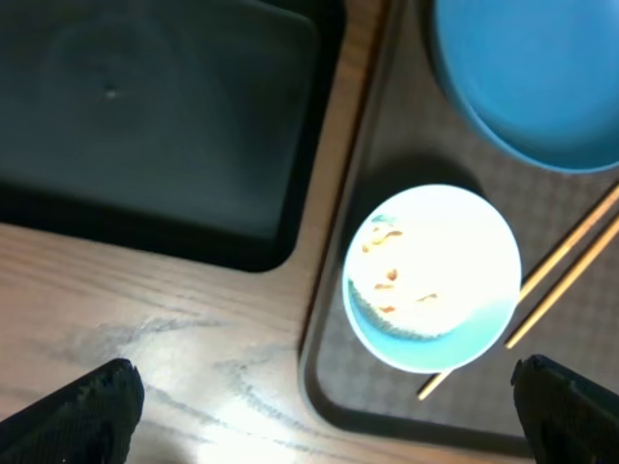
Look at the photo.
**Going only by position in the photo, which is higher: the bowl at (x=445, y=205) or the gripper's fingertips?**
In the photo, the bowl at (x=445, y=205) appears higher than the gripper's fingertips.

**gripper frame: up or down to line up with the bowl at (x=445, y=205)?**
The gripper should go down.

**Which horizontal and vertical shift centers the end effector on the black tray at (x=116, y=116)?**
Shift it 13.4 cm left and 2.1 cm up.

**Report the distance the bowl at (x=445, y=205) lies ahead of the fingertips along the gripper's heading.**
19.0 cm along the approach axis.

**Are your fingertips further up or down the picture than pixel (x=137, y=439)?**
In the picture, the fingertips appear further up.

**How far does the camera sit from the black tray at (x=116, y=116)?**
Roughly 26.9 cm.

